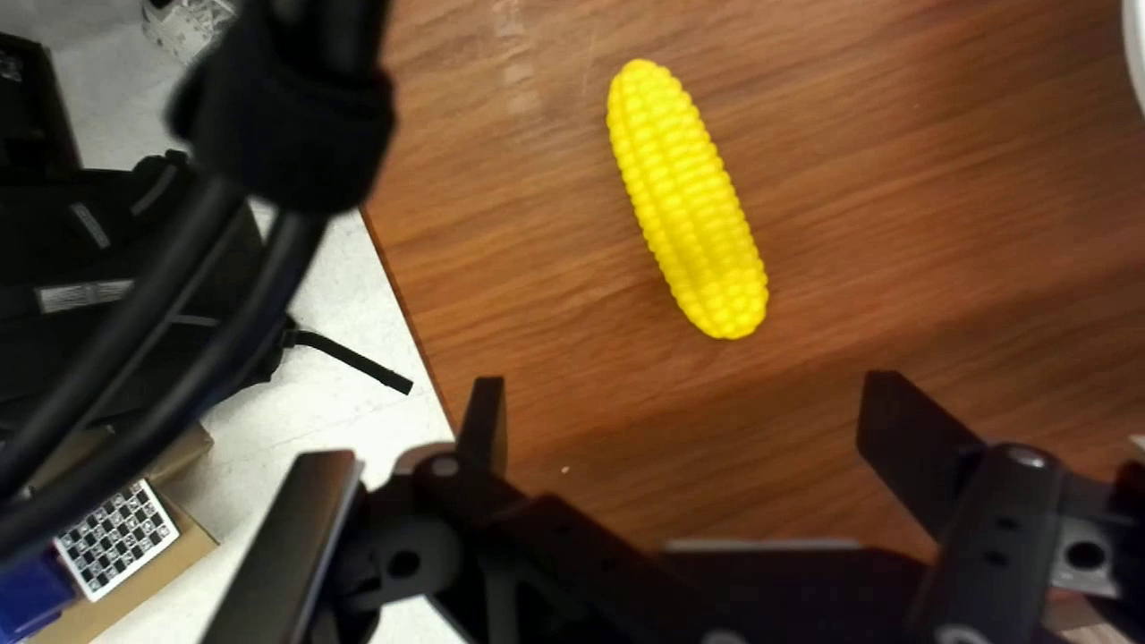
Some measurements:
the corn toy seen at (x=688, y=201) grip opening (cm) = 3.0
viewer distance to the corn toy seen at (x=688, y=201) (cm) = 19.9
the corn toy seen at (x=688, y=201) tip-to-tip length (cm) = 9.3
